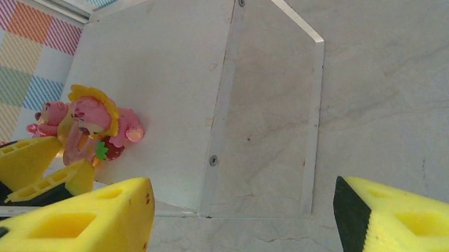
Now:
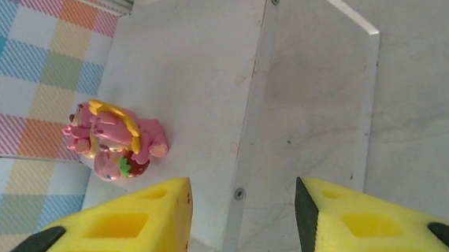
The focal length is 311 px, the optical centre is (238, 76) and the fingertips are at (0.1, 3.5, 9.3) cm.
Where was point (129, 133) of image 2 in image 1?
[109, 116]
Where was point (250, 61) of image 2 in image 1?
[221, 51]
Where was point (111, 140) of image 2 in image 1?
[91, 122]
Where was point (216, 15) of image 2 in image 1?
[187, 17]
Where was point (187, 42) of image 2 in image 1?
[159, 41]
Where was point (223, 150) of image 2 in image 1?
[198, 126]
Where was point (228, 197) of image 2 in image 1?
[203, 163]
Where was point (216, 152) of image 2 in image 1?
[191, 129]
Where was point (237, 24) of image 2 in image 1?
[208, 23]
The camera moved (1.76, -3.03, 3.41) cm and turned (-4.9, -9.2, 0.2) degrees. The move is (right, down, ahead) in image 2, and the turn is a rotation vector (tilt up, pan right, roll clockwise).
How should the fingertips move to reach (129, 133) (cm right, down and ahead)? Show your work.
Same point in image 1: (109, 116)
Lens distortion: small
With the camera's turn undone = (109, 116) rotated by (4.9, 9.2, -0.2) degrees = (165, 88)
Shift in y = 88 - 133 = -45 px
Pixels from centre = 88 - 76 = 12 px
Depth = (focal length * move down - pixels from centre * move ahead) / shift = (311 * (-3.03) - 12 * 3.41) / (-45) = (-942.33 - 40.92) / (-45) = -983.25 / (-45) = 21.9 cm
Right of the camera = (x - centre x) * depth / focal length = (129 - 238) * 21.9 / 311 = -7.7 cm
Down from the camera = (y - centre y) * depth / focal length = (133 - 76) * 21.9 / 311 = 4.0 cm
Offset = (right, down, depth) - fingertips = (-7.7, 4.0, 21.9) - (0.1, 3.5, 9.3) = (-7.8, 0.5, 12.6) cm
Between the fingers? no
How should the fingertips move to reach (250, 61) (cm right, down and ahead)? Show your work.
Same point in image 1: (221, 51)
Lens distortion: small
With the camera's turn undone = (221, 51) rotated by (4.9, 9.2, -0.2) degrees = (271, 24)
Shift in y = 24 - 61 = -37 px
Pixels from centre = 24 - 76 = -52 px
Depth = (focal length * move down - pixels from centre * move ahead) / shift = (311 * (-3.03) - (-52) * 3.41) / (-37) = (-942.33 - (-177.32)) / (-37) = -765.01 / (-37) = 20.7 cm
Right of the camera = (x - centre x) * depth / focal length = (250 - 238) * 20.7 / 311 = 0.8 cm
Down from the camera = (y - centre y) * depth / focal length = (61 - 76) * 20.7 / 311 = -1.0 cm
Offset = (right, down, depth) - fingertips = (0.8, -1.0, 20.7) - (0.1, 3.5, 9.3) = (0.7, -4.5, 11.4) cm
Between the fingers? no
